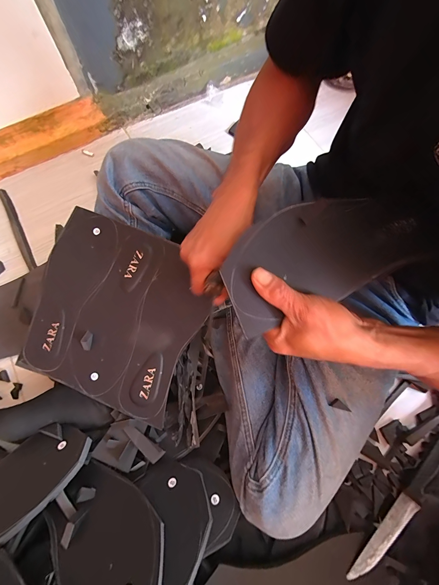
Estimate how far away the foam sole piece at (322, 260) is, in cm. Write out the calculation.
Edges: (230, 298), (414, 218)
Real size ≈ 19.4 cm
Size in pixels = √((414 − 230)² + (298 − 218)²) = 201 px
Focal length ≈ 260 px
Distance from the camera = focal length × real size / size in pixels = 260 × 19.4 / 201 = 25.1 cm
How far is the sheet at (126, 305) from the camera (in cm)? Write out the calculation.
Edges: (151, 234), (84, 394)
Real size ≈ 26.8 cm
Size in pixels = √((151 − 84)² + (394 − 234)²) = 173 px
Distance from the camera = focal length × real size / size in pixels = 260 × 26.8 / 173 = 40.3 cm
